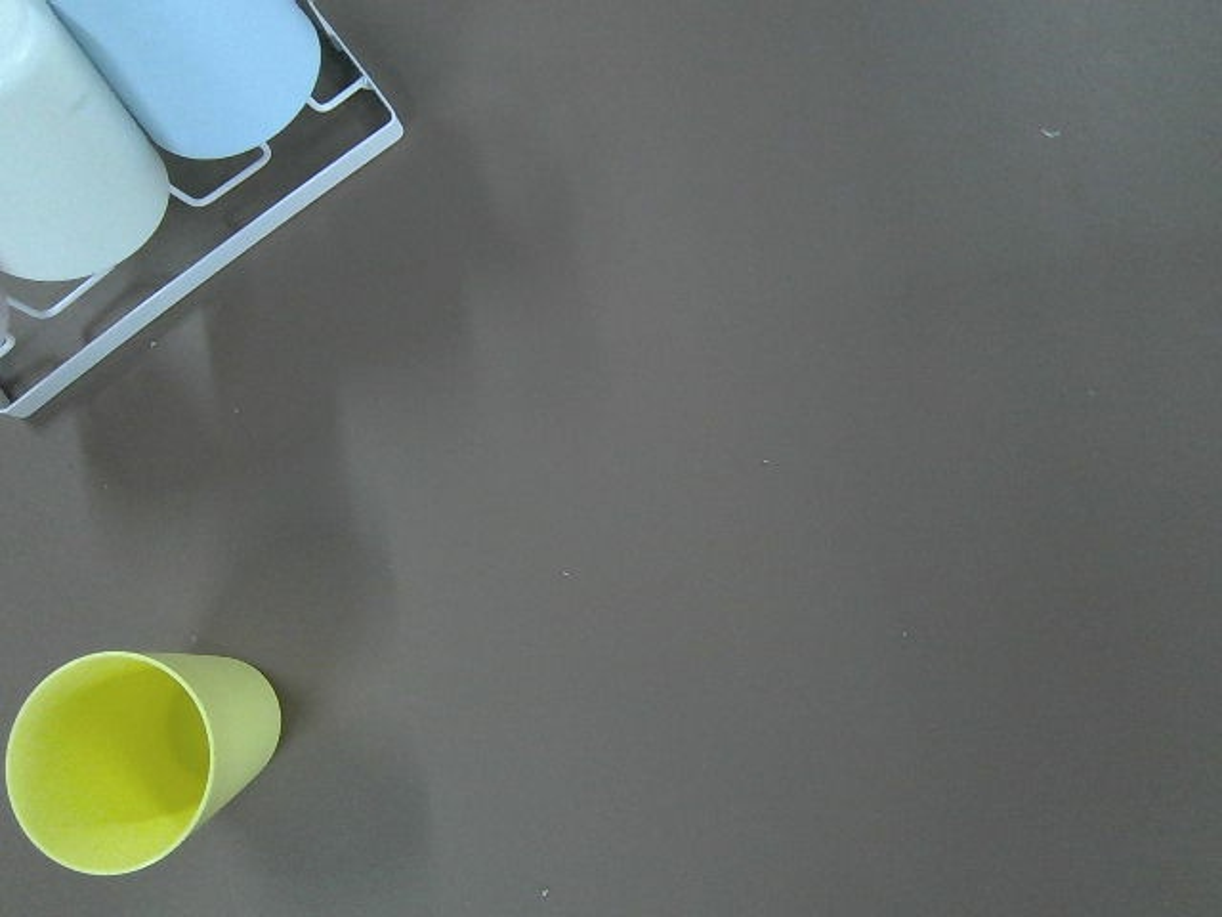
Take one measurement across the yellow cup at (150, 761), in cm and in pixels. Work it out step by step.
Physical span ≈ 7.6 cm
Opposite edges: (67, 666), (205, 824)
Apparent span = √((205 − 67)² + (824 − 666)²) = 210 px
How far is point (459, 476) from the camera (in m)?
0.40
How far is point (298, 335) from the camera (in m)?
0.41
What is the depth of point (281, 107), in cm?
33.0
